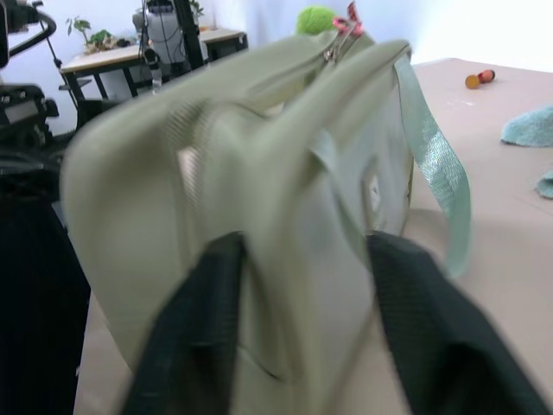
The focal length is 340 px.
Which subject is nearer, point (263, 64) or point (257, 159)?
point (257, 159)

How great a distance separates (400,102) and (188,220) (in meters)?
0.15

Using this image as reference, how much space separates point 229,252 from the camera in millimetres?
81

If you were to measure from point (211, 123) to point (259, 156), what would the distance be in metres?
0.02

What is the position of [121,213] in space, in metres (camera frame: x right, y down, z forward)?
(-0.047, 0.002, 0.107)

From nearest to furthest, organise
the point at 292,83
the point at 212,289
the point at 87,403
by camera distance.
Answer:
1. the point at 212,289
2. the point at 292,83
3. the point at 87,403

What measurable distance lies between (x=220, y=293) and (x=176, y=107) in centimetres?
5.9

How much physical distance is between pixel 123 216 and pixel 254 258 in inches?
1.81

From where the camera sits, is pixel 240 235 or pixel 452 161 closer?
pixel 240 235

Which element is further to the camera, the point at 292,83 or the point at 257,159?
the point at 292,83

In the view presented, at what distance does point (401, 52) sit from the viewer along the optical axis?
7.49 inches

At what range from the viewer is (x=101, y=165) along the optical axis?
0.10 m

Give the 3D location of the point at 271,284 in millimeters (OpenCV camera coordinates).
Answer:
(0, 21, 93)

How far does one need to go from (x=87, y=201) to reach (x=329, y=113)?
0.268ft

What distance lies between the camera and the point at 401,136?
0.670 ft

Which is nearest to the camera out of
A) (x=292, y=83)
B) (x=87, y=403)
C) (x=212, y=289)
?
(x=212, y=289)

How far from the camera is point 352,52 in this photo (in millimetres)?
196

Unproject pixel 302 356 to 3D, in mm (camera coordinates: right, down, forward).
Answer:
(10, 46, 106)

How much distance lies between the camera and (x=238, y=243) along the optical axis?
0.09 m

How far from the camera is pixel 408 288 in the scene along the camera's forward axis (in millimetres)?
73

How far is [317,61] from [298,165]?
9.5 cm

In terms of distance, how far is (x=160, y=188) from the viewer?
106mm

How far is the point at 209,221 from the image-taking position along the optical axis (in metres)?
0.10
